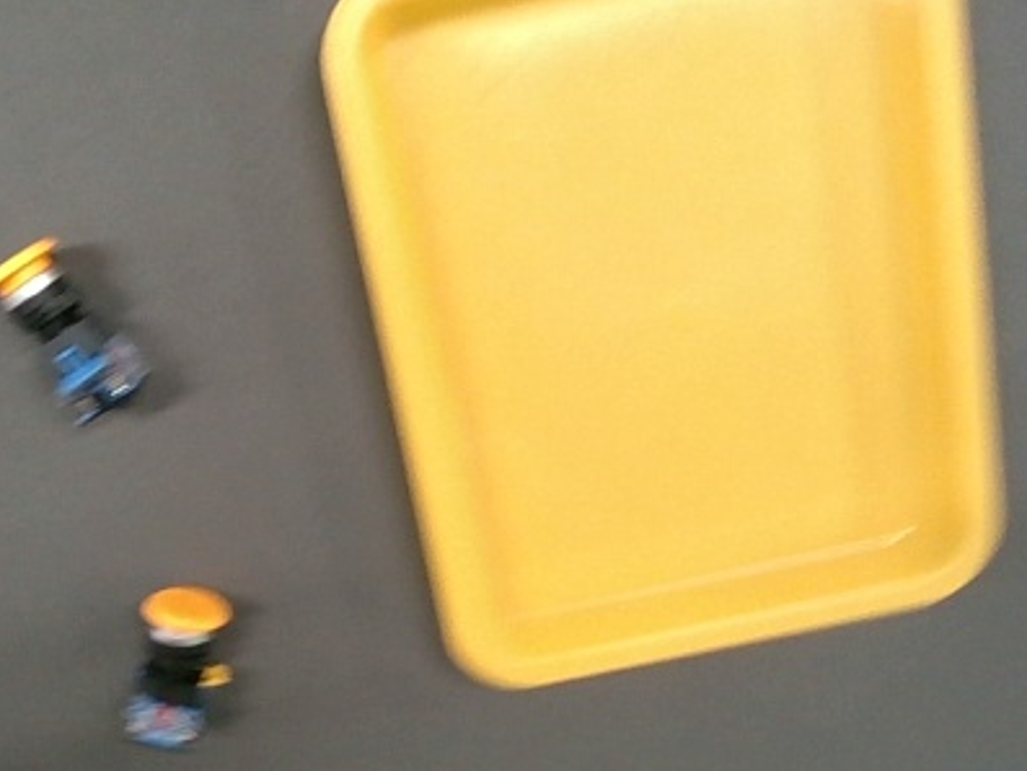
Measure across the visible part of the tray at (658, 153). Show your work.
Actual size ≈ 27.0 cm
Opposite edges: (377, 335), (980, 208)
Size in the image = √((980 − 377)² + (335 − 208)²) = 616 px
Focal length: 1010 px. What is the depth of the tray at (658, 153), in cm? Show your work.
Distance from the camera = focal length × actual size / size in the image = 1010 × 27.0 / 616 = 44.3 cm
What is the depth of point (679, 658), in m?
0.519
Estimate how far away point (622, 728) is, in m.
0.529
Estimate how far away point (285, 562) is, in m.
0.507
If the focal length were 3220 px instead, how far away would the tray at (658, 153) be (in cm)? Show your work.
Distance from the camera = focal length × actual size / size in the image = 3220 × 27.0 / 616 = 141.1 cm
